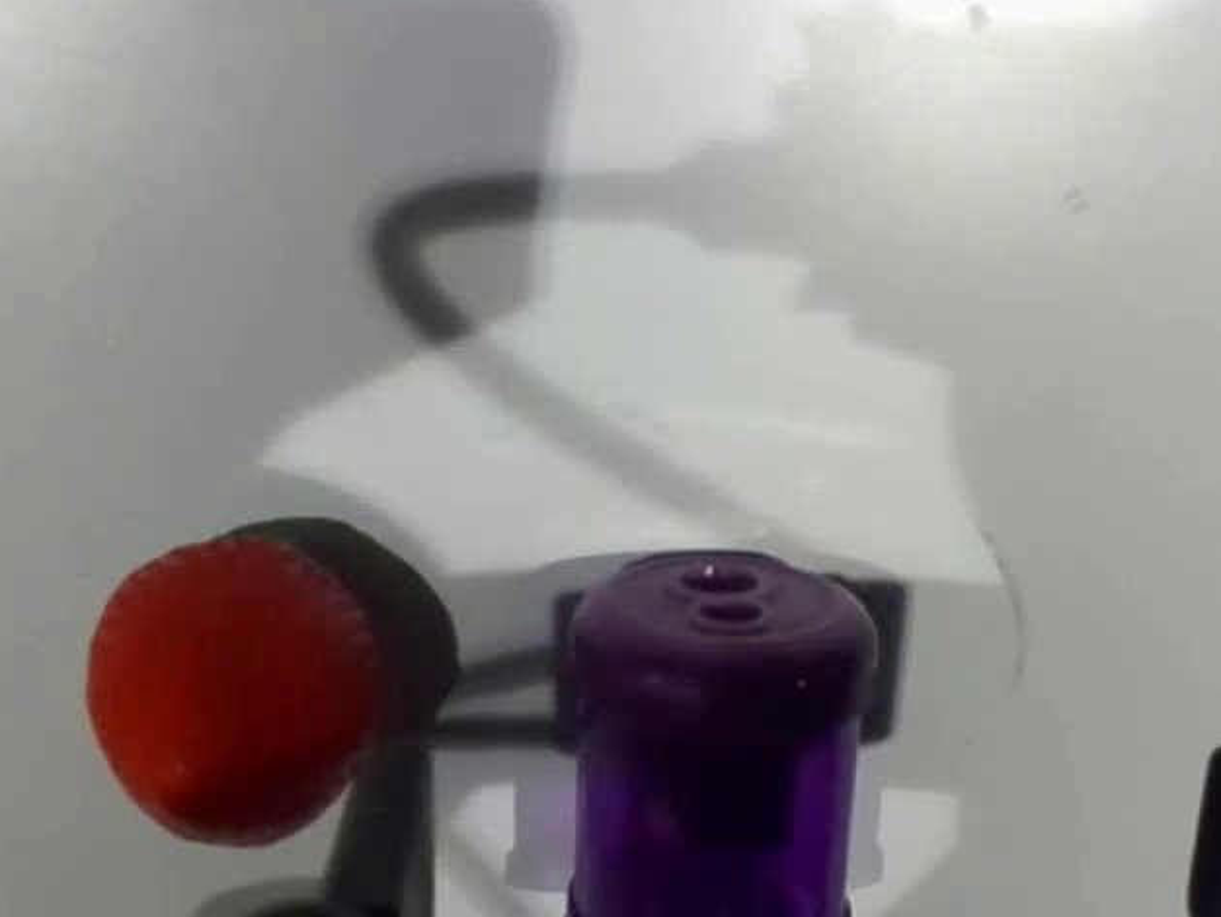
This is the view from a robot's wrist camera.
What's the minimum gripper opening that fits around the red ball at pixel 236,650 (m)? 0.041 meters
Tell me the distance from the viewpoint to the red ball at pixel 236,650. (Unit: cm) 20.1 centimeters
